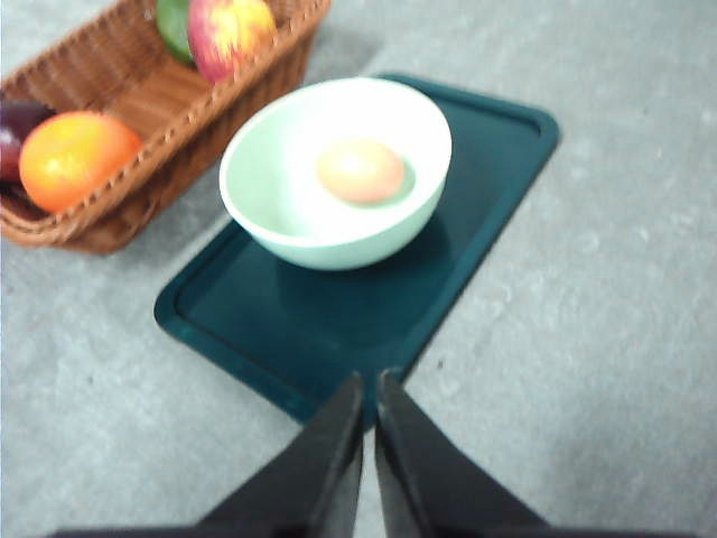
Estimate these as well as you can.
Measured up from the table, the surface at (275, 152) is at 0.043 m.
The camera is 0.257 m above the table.
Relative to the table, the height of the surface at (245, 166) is 0.053 m.
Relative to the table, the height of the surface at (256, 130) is 0.060 m.
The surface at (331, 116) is 0.046 m above the table.
